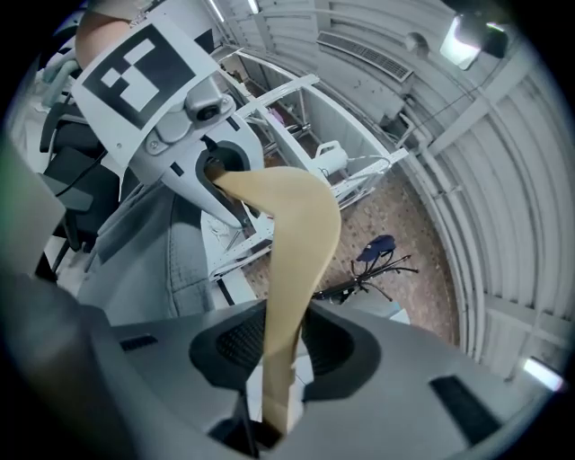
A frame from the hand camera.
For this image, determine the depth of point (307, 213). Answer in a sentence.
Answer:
Its depth is about 4in.
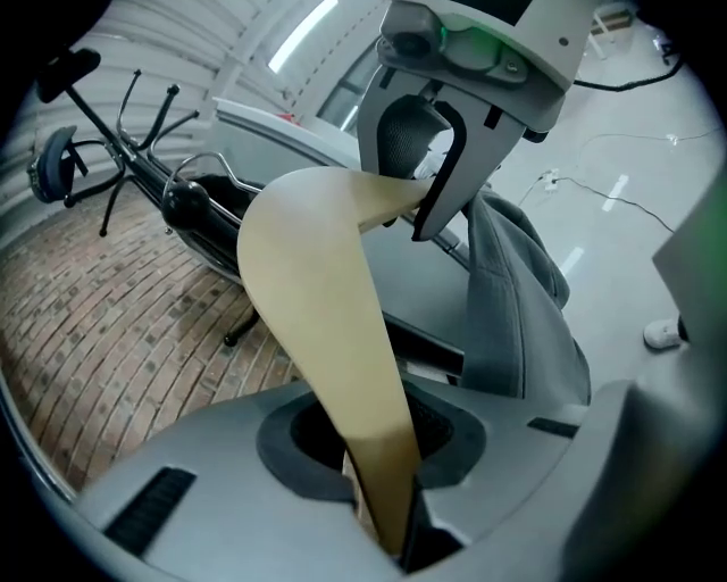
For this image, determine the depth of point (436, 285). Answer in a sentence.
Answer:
Its depth is about 21in.
